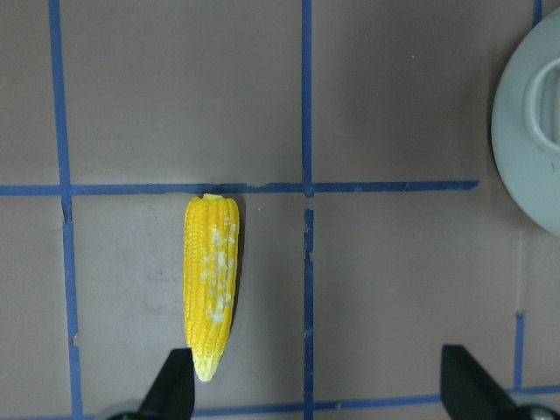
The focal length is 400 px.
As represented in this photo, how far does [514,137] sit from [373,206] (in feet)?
0.477

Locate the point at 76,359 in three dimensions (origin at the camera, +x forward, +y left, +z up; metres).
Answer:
(0.417, 0.214, -0.155)

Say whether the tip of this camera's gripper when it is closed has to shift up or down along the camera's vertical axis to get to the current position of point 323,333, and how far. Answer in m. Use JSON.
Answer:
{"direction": "down", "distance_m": 0.076}

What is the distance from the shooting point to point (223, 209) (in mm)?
374

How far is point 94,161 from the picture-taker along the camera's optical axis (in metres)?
0.398

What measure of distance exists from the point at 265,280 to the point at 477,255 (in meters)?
0.233

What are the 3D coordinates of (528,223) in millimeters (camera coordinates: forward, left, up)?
(444, -268, -16)

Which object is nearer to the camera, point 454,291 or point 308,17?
point 308,17

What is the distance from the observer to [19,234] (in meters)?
0.399

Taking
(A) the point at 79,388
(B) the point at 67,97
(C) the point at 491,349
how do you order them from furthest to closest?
(C) the point at 491,349, (A) the point at 79,388, (B) the point at 67,97

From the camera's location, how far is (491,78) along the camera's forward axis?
42.3cm

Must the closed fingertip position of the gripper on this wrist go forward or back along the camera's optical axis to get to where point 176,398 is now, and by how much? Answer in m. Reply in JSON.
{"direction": "back", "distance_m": 0.037}

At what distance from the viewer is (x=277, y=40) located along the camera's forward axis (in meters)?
0.401

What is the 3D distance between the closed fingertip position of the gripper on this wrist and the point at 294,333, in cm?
28.4

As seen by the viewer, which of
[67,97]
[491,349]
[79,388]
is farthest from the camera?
[491,349]

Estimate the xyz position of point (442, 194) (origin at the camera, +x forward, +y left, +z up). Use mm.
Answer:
(432, -169, 16)

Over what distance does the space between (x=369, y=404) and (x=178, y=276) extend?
9.98 inches

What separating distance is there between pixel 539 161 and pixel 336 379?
0.296 m

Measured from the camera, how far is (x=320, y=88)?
409mm

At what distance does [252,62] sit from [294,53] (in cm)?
4.3

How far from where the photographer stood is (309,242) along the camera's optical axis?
42.5 centimetres

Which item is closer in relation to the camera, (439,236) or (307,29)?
(307,29)

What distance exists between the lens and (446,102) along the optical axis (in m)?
0.422

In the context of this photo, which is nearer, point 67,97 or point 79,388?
point 67,97

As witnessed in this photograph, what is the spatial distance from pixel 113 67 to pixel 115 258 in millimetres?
188

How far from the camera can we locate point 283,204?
0.419 metres

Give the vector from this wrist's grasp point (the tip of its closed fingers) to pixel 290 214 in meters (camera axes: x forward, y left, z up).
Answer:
(0.260, 0.005, 0.053)
